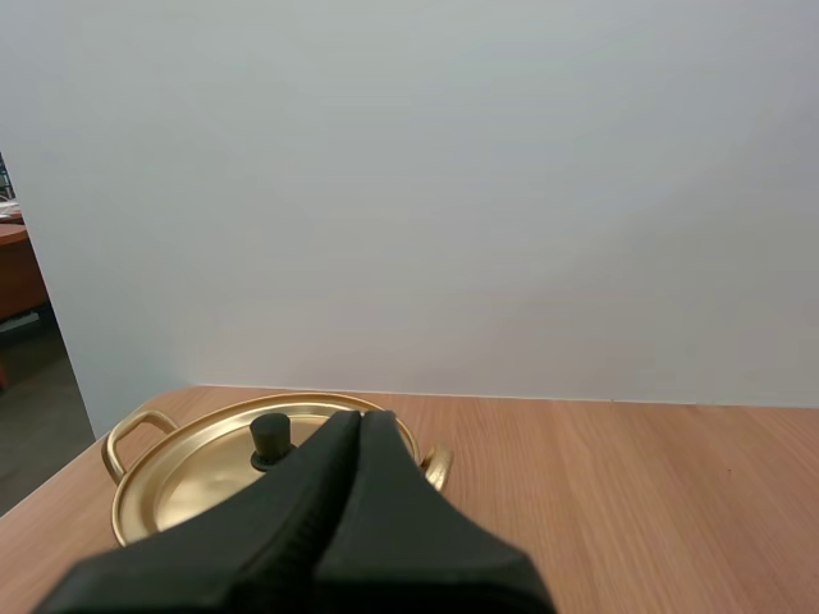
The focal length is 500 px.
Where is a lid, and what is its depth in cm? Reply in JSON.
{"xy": [200, 466], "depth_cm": 30.0}
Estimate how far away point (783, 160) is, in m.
0.41
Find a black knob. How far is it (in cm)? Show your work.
Position in the image: (271, 427)
Endpoints: (254, 442), (290, 441)
Apparent size = √((290 - 254)² + (442 - 441)²) = 36 px
Actual size ≈ 2.0 cm
Depth = focal length · actual size / apparent size = 500 · 2.0 / 36 = 27.8 cm
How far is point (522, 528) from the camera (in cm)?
33.8
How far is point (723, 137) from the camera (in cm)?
40.6
